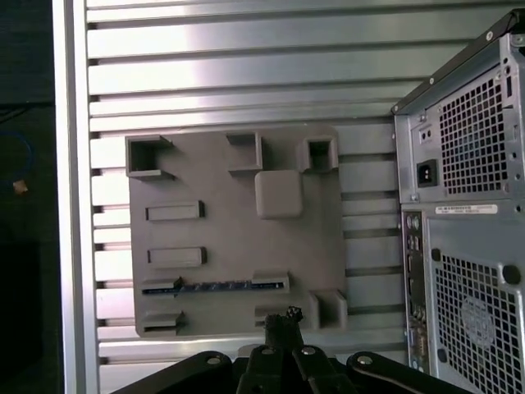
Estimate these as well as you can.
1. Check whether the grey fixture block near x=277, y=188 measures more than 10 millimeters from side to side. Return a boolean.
true
